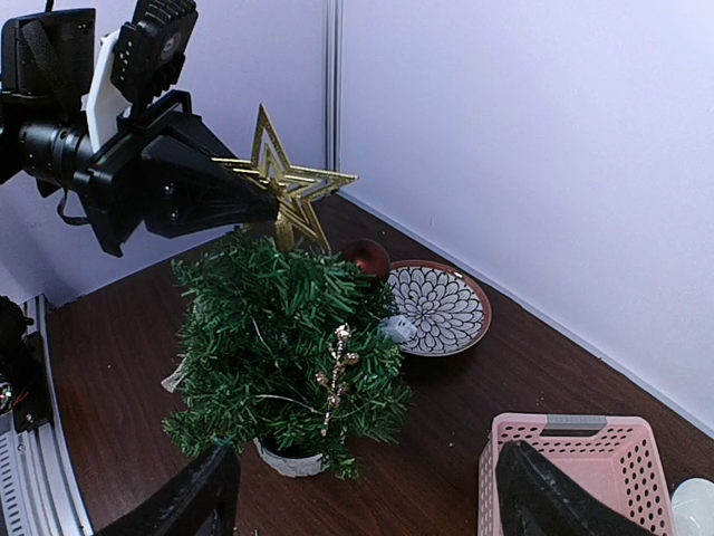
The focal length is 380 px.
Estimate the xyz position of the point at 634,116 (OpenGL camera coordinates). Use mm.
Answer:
(363, 199, -389)

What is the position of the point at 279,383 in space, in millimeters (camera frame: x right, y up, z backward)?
(-58, -82, -252)

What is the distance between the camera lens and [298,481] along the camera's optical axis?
368mm

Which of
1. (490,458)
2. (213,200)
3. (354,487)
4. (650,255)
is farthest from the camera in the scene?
(650,255)

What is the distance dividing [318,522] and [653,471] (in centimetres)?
37.5

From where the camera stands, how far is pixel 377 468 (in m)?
0.388

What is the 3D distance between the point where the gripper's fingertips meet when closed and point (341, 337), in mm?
150

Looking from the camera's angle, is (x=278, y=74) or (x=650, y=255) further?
(x=278, y=74)

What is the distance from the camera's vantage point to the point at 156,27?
0.406ft

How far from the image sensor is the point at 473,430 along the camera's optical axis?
43.0cm

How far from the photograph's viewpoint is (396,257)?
716 mm

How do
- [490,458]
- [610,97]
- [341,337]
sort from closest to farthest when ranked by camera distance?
[341,337] < [490,458] < [610,97]

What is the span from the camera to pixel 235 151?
2.422ft

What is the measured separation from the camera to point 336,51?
75.4 cm

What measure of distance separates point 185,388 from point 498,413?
0.383m

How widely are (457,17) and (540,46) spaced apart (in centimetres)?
15.7

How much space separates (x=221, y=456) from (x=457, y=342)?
1.569 feet

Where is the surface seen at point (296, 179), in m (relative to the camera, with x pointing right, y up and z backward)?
(-0.034, 0.044, -0.190)

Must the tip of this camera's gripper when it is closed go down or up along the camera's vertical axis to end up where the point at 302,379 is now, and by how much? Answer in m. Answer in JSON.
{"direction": "down", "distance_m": 0.027}

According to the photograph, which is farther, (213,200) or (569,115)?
(569,115)

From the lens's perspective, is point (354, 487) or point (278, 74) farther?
point (278, 74)

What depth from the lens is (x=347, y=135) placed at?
85.3 cm

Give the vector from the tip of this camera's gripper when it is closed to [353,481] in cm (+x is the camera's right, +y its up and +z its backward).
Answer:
(-1.2, -18.5, -28.2)

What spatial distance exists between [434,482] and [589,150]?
0.485m

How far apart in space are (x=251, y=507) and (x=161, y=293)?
409mm

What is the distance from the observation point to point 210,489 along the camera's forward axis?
71 mm

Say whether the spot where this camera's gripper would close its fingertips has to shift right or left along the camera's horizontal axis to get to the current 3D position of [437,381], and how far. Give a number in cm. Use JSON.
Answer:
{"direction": "right", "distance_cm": 10.0}
